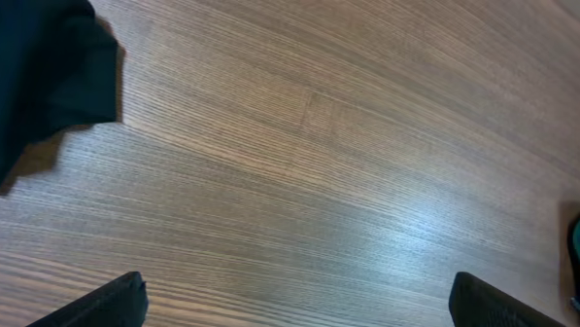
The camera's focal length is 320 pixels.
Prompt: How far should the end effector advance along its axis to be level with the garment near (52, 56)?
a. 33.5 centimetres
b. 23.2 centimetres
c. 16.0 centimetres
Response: c

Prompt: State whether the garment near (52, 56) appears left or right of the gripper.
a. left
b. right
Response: a

